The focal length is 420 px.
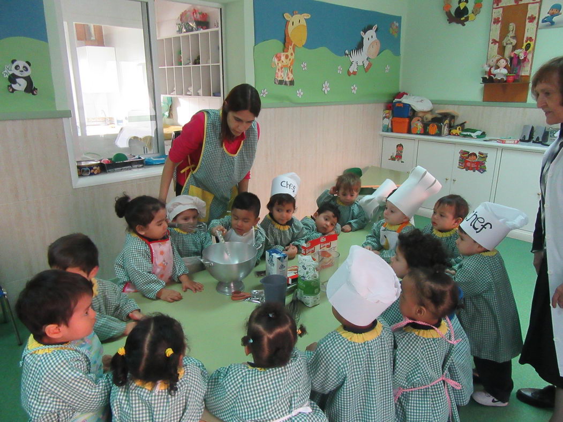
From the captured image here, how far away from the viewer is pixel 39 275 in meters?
1.09

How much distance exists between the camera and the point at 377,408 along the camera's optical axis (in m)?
1.20

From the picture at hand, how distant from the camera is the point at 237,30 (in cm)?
340

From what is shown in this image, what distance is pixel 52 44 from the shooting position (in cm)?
248

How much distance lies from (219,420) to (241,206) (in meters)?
1.02

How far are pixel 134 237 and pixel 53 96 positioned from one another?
56.0 inches

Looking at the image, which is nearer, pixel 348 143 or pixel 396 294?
pixel 396 294

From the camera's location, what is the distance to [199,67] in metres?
4.64

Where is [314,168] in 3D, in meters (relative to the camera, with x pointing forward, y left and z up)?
(4.31, -0.34, 0.44)

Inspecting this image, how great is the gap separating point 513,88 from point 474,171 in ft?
2.87

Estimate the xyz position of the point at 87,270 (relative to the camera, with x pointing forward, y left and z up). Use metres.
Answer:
(1.41, 0.65, -0.20)

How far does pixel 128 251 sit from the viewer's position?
1.63 metres

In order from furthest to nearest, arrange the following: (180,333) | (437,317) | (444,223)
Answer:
(444,223)
(437,317)
(180,333)

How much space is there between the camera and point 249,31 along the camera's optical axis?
3.38 metres

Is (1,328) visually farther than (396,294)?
Yes

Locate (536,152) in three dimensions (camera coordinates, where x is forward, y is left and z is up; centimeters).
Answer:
(371, -227, 52)

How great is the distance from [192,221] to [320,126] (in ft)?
8.03

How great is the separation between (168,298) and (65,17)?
2.59 m

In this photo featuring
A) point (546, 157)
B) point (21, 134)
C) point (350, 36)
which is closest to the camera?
point (546, 157)

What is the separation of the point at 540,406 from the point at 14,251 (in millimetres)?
2981

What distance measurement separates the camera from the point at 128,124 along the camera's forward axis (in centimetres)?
358

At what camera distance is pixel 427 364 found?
1268 mm

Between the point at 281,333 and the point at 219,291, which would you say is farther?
the point at 219,291
